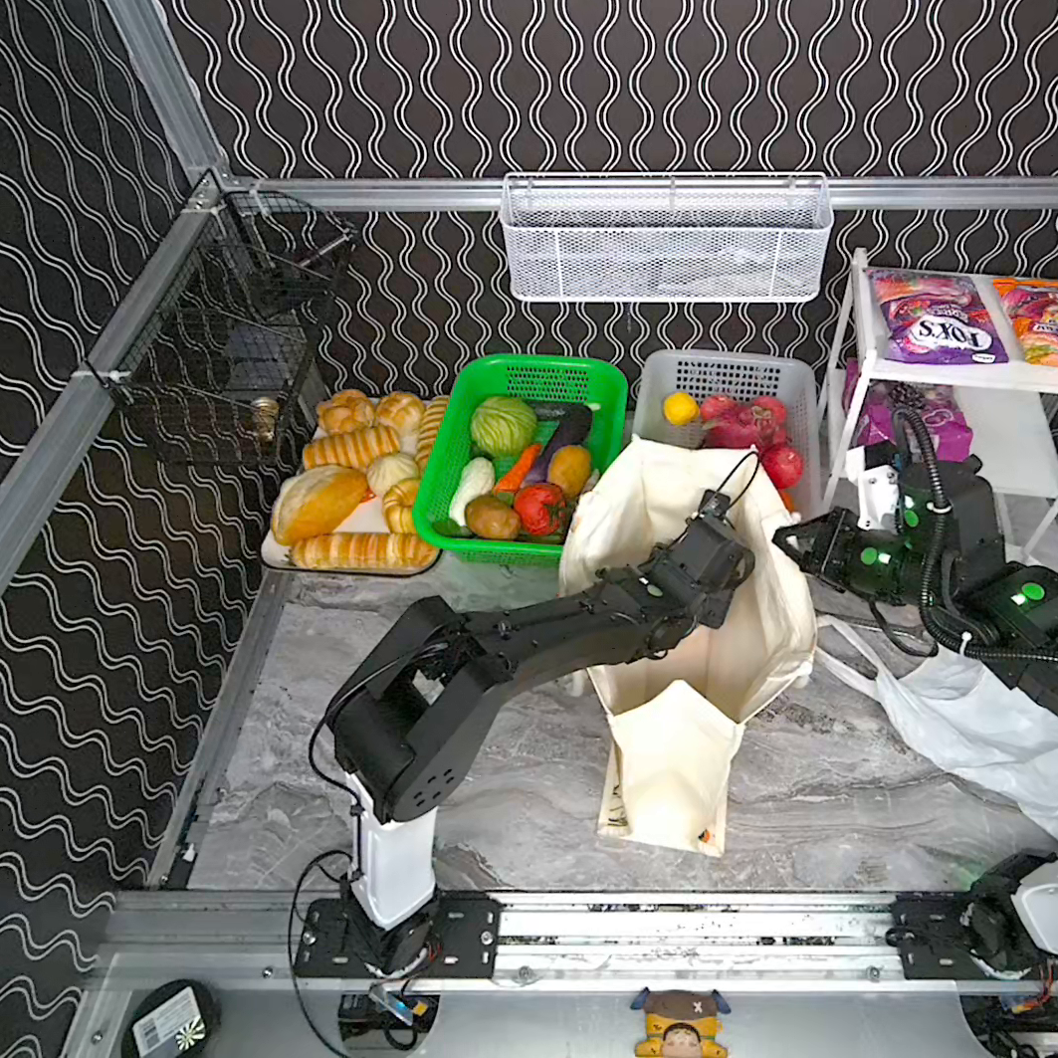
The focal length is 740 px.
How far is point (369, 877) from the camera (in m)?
0.60
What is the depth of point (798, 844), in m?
0.82
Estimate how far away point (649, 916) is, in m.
0.79
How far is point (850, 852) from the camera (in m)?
0.82
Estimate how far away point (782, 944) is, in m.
0.77
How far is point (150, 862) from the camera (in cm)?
84.0
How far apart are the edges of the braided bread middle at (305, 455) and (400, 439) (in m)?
0.14
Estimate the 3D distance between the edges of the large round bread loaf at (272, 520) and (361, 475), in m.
0.13
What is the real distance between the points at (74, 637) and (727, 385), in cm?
89.2
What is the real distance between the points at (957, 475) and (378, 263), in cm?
84.2
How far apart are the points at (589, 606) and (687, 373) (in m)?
0.64
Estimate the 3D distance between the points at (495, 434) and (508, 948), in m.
0.66
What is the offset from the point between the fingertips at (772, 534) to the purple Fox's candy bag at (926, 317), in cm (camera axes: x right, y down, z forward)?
17.5, -23.3, 4.8
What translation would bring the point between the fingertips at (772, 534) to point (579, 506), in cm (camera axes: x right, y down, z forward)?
-19.8, -2.9, 0.7
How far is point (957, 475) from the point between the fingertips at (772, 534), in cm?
22.0
